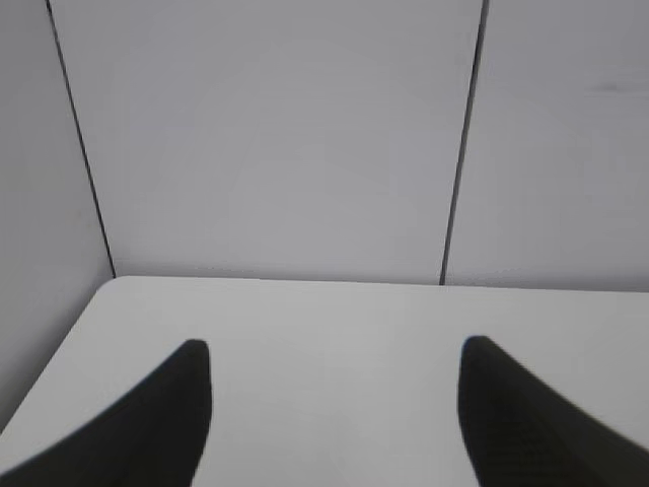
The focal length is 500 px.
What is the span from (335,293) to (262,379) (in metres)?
0.149

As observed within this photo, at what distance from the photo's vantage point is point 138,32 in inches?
18.56

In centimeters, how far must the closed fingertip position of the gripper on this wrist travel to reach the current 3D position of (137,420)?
5.0

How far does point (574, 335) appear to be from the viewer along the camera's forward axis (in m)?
0.523

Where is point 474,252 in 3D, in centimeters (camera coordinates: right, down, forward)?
(16.8, 2.6, 57.3)

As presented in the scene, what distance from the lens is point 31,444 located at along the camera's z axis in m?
0.402

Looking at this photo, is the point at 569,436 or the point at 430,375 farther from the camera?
the point at 430,375

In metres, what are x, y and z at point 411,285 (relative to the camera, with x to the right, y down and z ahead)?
(0.100, 0.067, 0.594)

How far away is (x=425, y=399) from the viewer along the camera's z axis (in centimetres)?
44.7

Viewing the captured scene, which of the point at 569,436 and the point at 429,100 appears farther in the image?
the point at 429,100

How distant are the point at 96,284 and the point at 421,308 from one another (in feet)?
1.249

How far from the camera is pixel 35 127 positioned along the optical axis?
469mm

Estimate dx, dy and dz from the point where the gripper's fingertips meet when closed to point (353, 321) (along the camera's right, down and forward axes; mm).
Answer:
(26, 66, 416)

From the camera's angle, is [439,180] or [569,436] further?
[439,180]

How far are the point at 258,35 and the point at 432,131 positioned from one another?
0.631 feet

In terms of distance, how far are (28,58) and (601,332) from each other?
62.0 cm

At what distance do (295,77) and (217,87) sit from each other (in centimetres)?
7.8

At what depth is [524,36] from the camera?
0.451 meters

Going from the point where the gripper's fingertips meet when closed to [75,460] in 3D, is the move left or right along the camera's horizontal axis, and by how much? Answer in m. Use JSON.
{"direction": "left", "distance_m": 0.039}

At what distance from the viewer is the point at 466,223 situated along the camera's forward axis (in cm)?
55.4

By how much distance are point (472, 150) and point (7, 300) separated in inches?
18.31

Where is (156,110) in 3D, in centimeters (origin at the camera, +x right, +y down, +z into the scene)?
(-17.4, -12.1, 50.8)

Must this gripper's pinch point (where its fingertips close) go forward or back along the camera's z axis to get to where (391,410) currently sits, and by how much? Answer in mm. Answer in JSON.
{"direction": "forward", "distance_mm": 316}

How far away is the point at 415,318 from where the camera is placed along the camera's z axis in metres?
0.542

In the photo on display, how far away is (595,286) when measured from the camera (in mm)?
600
